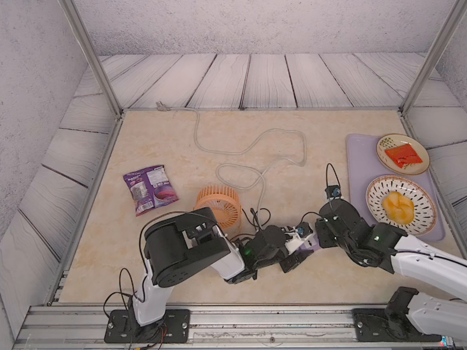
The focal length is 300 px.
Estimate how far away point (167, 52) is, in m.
1.08
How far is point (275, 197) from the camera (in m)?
0.99
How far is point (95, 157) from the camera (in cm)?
111.6
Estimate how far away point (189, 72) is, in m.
1.13
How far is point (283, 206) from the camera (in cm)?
96.3
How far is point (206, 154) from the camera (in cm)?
109.4
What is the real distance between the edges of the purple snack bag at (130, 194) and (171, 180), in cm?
13.0
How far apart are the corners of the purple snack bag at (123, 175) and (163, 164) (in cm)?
13.4
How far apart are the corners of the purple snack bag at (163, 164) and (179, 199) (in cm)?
13.9
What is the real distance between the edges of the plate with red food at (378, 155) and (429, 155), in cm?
17.5
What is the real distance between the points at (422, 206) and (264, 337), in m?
0.60
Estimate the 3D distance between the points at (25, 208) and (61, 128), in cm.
25.2
